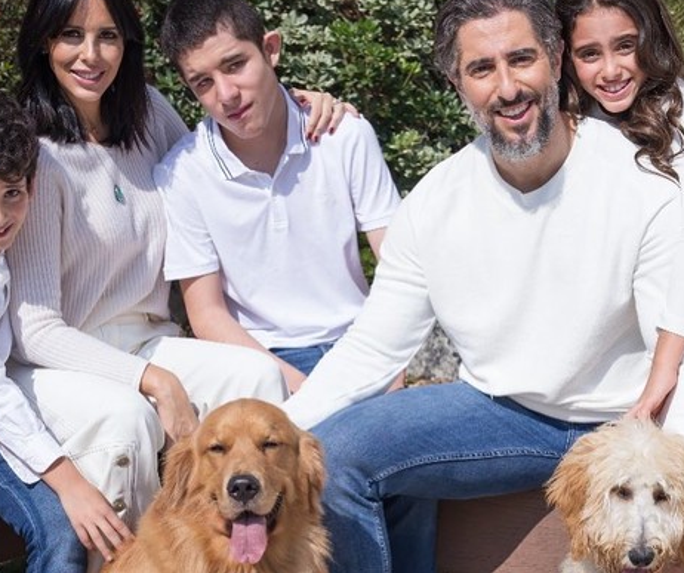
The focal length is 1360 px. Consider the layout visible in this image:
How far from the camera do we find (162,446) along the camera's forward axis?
3.94 meters

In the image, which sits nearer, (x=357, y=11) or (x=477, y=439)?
(x=477, y=439)

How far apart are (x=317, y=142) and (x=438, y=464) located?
1337mm

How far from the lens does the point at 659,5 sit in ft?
12.8

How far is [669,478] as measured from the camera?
3198 millimetres

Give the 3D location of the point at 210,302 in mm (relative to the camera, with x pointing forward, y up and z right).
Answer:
(4490, -54, -431)

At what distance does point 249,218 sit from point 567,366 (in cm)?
131

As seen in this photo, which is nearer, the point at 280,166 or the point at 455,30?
the point at 455,30

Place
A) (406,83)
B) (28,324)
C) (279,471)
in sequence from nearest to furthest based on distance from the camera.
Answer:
(279,471) → (28,324) → (406,83)

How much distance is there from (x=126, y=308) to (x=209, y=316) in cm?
29

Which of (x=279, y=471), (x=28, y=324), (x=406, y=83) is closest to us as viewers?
(x=279, y=471)

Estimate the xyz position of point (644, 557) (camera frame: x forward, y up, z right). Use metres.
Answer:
(3.18, -0.64, 0.71)

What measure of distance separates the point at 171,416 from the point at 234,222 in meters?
0.78

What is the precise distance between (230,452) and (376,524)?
54cm

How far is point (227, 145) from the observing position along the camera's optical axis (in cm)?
446

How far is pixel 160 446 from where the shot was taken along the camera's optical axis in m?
3.92

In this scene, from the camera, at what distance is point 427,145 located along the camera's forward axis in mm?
6790

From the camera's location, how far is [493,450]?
3690 mm

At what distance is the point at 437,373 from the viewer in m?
7.36

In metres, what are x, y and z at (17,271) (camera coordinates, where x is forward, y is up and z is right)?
(4.01, 0.04, -0.95)

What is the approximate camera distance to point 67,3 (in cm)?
418

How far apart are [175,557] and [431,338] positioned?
397 centimetres
